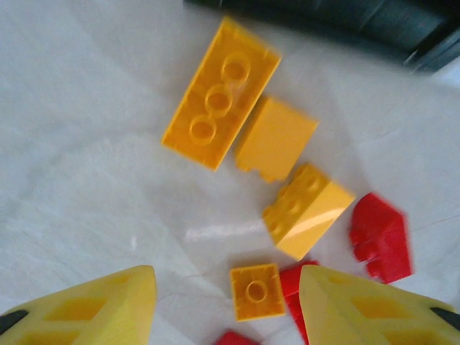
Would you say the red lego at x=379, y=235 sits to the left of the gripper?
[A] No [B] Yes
A
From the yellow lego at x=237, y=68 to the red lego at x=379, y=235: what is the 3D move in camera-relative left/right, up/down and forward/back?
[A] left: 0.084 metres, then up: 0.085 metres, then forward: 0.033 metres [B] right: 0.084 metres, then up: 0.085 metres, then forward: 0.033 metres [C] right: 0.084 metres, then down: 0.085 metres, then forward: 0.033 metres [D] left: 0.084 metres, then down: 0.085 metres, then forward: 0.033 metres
C
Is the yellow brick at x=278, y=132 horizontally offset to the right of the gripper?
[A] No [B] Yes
B
